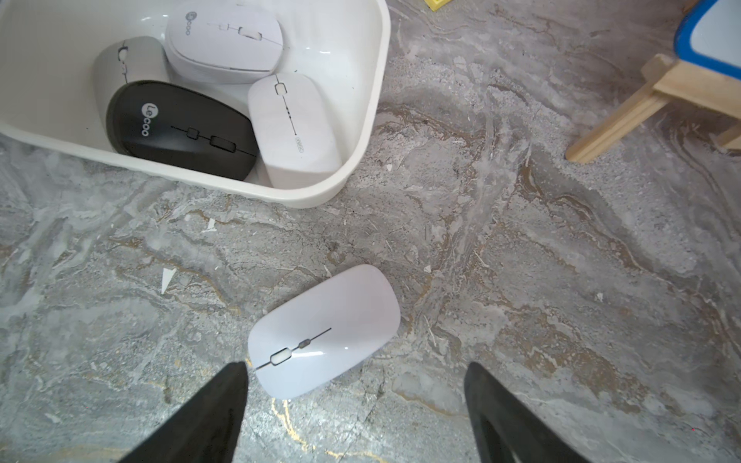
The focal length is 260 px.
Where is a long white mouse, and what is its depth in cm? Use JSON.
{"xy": [294, 134], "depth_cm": 19.5}
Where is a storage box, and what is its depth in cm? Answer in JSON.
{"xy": [55, 34], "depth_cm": 18.6}
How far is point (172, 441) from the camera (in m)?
0.06
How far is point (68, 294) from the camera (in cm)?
19.8
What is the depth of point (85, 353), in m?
0.19
